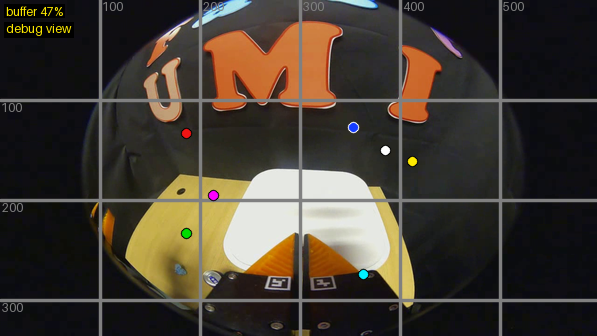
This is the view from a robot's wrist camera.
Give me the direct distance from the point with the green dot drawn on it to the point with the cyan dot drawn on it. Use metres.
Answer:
0.542
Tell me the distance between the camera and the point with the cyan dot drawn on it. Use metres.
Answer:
0.064
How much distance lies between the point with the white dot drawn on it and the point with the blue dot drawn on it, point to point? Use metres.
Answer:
0.155
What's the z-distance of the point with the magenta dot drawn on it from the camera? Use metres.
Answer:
0.535
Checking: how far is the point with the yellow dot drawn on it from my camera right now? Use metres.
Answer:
0.442
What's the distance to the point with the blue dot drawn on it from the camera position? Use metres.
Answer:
0.373
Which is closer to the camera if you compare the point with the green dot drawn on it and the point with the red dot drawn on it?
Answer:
point with the green dot drawn on it
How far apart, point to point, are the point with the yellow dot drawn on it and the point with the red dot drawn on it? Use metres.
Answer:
0.848
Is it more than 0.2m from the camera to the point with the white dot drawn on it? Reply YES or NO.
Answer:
YES
